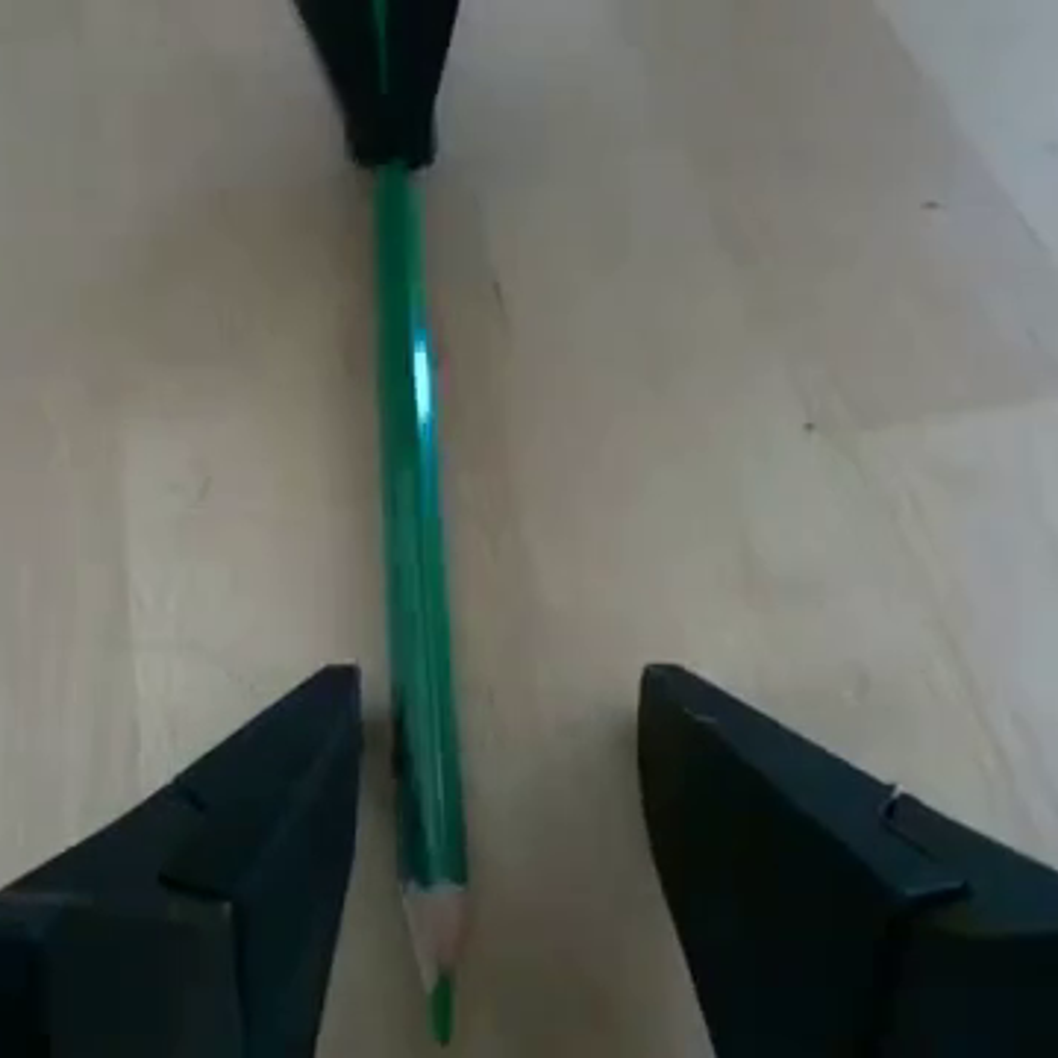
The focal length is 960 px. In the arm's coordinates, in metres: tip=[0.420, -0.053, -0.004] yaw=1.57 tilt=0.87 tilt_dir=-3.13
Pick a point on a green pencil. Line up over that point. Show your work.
Green pencil: pixel (409, 530)
Where the gripper would land: (499, 709)
Gap right in the image ≈ -0.010 m
Gap up in the image ≈ 0.022 m
Image right, in the arm's axes = (cos(yaw), sin(yaw)) = (cos(1.57), sin(1.57)) = (0.001, 1.000)
Image up, in the arm's axes = (-sin(yaw), cos(yaw)) = (-1.000, 0.001)
Move = gap right × image right + gap up × image up = -0.010 × (0.001, 1.000) + 0.022 × (-1.000, 0.001) = (-0.022, -0.010) m
Goal = tip + move = (0.420, -0.053) + (-0.022, -0.010) = (0.398, -0.063) m
Distance to move = √((-0.022)² + (-0.010)²) = 0.024 m
Lined up already (within 0.02 m)? 0.024 ≥ 0.02, so no
